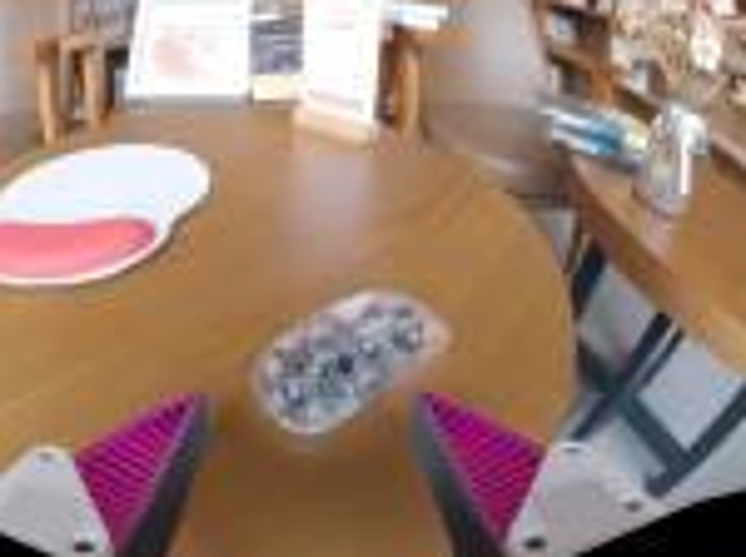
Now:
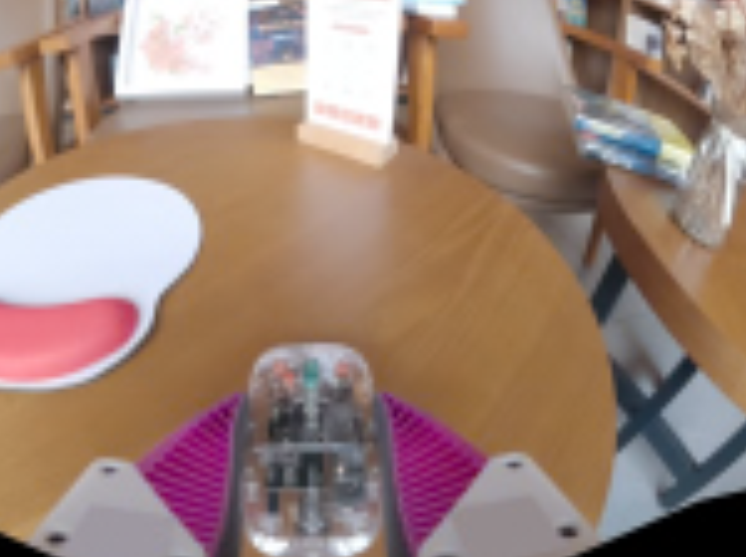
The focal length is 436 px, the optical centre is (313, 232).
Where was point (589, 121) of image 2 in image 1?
[554, 114]
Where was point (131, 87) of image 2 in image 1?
[141, 88]
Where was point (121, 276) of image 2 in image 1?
[139, 204]
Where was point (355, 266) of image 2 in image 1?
[340, 206]
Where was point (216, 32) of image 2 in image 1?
[220, 42]
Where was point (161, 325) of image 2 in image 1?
[175, 240]
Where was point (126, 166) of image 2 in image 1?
[142, 138]
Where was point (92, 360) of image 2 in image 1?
[113, 260]
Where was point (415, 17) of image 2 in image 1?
[400, 27]
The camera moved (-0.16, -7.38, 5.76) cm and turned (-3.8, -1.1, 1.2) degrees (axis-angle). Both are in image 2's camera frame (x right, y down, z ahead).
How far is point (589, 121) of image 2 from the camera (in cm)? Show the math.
Match in image 1: (554, 114)
Lens distortion: too large to triangulate
Depth by eye ~ 48.2 cm
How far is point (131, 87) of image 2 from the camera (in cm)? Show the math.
Match in image 1: (141, 88)
Lens distortion: too large to triangulate
Depth by eye ~ 87.2 cm
